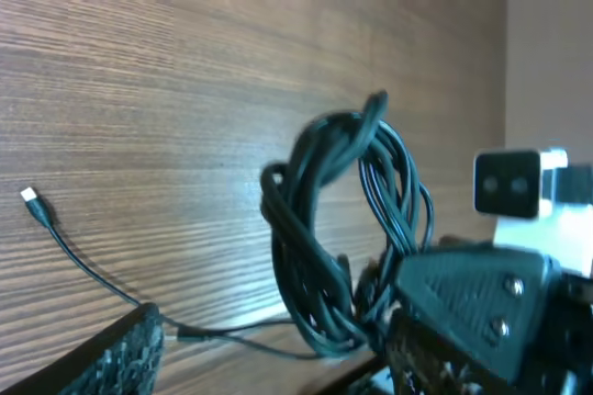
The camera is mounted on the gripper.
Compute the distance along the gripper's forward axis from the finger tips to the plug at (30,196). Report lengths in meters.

0.139 meters

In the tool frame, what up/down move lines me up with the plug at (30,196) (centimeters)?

Down by 3.0 centimeters

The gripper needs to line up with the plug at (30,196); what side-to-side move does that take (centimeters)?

Left by 16.4 centimeters

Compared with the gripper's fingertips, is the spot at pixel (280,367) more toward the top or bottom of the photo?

Bottom

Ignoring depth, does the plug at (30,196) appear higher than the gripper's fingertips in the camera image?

Yes

